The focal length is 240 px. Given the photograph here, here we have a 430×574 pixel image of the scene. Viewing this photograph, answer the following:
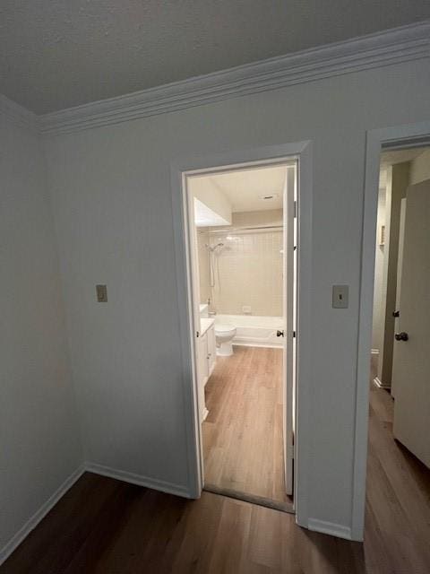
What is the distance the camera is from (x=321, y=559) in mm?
1179

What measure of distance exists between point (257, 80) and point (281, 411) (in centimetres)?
252

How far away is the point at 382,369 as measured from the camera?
2.55 m

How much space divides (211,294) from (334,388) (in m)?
3.55

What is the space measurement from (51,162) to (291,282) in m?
1.62

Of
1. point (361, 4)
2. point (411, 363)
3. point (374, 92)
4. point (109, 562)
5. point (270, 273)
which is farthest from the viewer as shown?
point (270, 273)

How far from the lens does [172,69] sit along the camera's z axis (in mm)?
1074

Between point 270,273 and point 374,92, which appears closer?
point 374,92

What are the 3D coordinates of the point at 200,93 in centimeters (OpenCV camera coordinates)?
(-7, -94, 115)

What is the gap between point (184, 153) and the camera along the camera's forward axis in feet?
4.03

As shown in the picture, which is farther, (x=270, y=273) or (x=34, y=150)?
(x=270, y=273)

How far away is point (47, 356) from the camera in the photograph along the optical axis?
1.48m

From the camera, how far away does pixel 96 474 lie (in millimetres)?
1706

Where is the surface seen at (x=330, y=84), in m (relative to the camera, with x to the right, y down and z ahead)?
(0.50, -0.87, 1.03)

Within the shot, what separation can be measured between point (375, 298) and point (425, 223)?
201 cm

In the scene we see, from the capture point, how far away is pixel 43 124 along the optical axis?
1.40 meters

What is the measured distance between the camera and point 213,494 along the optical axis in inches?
60.2

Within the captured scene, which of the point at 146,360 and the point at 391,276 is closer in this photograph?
the point at 146,360

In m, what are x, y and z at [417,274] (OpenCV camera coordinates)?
(1.43, -0.09, 1.67)

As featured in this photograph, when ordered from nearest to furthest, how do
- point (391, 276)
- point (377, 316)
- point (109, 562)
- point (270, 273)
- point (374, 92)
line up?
1. point (374, 92)
2. point (109, 562)
3. point (391, 276)
4. point (377, 316)
5. point (270, 273)

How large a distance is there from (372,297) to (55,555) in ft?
6.78

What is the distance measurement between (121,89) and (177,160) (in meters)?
0.43

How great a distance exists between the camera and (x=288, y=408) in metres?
1.42
